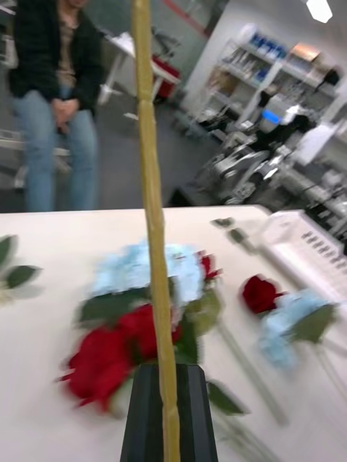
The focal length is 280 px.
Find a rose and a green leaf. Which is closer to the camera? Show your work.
Rose: pixel (256, 294), depth ≈ 58.3 cm
Green leaf: pixel (16, 276), depth ≈ 35.8 cm
Compare the depths: 35.8 < 58.3
Closer: green leaf
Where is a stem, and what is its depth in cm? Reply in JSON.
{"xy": [228, 337], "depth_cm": 50.2}
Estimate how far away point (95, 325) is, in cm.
38.8
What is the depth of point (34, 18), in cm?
126.4
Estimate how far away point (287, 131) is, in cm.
215.1
